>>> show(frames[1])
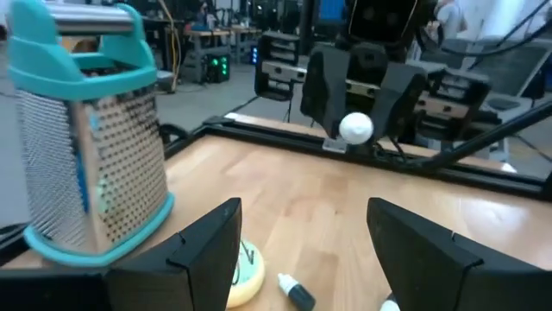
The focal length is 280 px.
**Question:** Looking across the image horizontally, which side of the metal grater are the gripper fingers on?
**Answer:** Right

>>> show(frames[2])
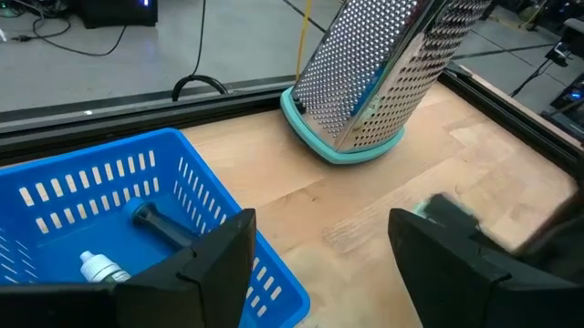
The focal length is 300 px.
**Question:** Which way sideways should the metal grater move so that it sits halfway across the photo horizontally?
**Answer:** Left

